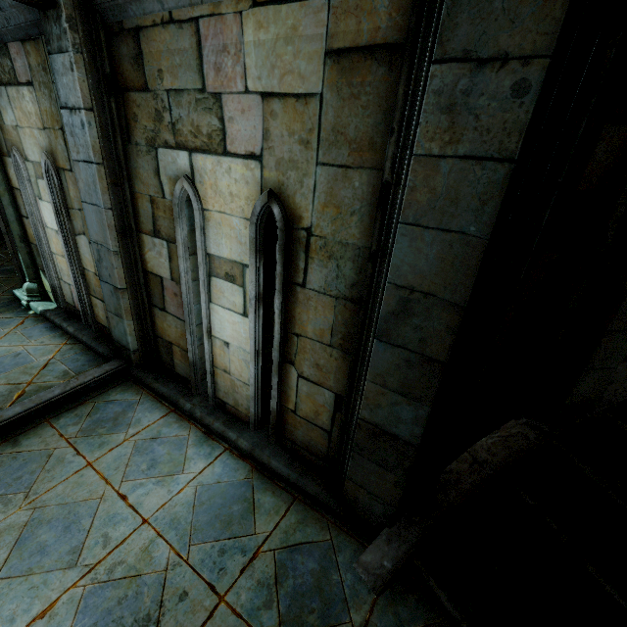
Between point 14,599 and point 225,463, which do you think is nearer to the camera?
point 14,599

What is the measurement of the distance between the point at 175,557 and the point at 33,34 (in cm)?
530

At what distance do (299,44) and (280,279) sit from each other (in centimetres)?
152

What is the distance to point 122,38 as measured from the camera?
2662 mm

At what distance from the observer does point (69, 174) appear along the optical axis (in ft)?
12.8

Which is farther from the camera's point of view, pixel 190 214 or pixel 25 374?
pixel 25 374

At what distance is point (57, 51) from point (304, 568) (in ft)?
16.5

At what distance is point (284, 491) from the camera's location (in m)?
3.07

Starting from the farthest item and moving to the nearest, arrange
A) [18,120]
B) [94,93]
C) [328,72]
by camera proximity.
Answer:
[18,120] → [94,93] → [328,72]

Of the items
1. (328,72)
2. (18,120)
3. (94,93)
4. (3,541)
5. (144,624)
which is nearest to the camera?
(328,72)

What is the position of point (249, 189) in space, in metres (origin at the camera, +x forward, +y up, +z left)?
(2.48, 0.98, 0.51)

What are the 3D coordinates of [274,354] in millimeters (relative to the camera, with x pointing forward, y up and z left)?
(2896, -376, 358)

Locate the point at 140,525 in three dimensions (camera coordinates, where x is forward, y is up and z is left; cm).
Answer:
(268, -182, 148)

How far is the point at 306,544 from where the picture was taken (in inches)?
105

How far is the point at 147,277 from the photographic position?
373 cm

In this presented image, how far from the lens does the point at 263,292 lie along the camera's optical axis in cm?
279

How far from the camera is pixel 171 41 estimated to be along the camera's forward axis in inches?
94.6

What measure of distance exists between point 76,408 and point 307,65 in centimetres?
428

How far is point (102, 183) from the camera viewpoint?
3275 mm

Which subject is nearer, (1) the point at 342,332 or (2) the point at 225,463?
(1) the point at 342,332

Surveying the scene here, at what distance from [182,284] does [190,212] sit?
76 cm

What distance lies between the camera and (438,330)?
1.83 m

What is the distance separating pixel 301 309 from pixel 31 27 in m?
4.15
